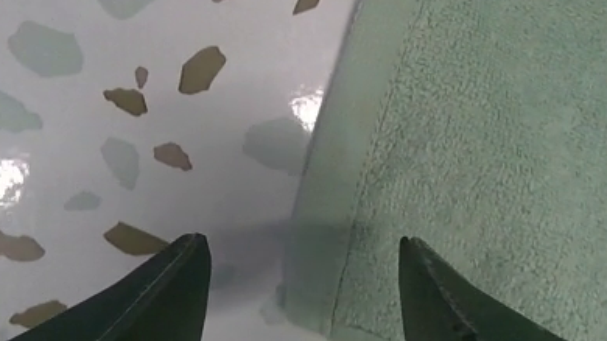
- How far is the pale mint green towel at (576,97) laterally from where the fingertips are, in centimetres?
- 8.1 centimetres to the right, approximately.
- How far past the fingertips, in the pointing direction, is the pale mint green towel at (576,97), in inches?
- 2.0 inches in the pointing direction.
